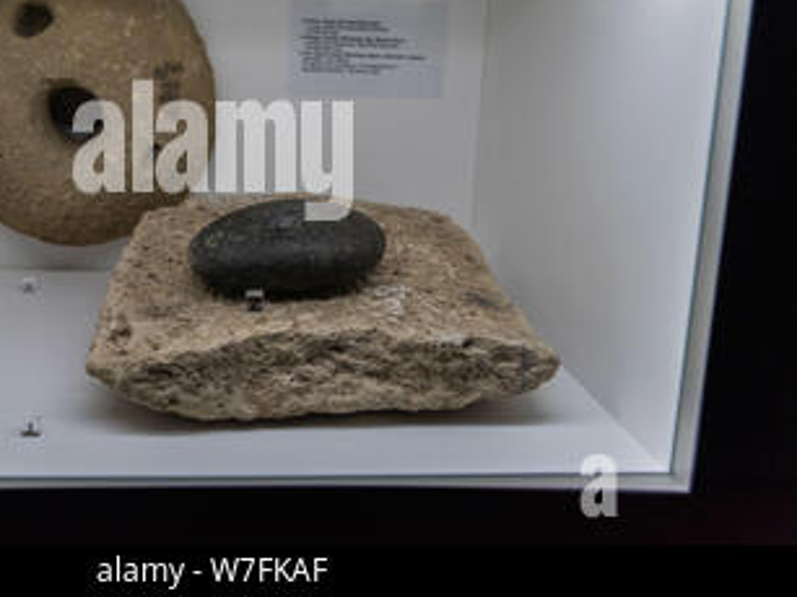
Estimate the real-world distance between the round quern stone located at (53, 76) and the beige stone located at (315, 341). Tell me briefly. Roughly 0.42 m.
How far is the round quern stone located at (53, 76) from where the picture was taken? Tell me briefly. Around 1.44 m.
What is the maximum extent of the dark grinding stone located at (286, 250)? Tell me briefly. Looks like 0.17 m.
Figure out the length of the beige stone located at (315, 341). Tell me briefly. 0.36 m end to end.
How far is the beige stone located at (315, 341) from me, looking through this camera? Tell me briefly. Maybe 1.19 m.
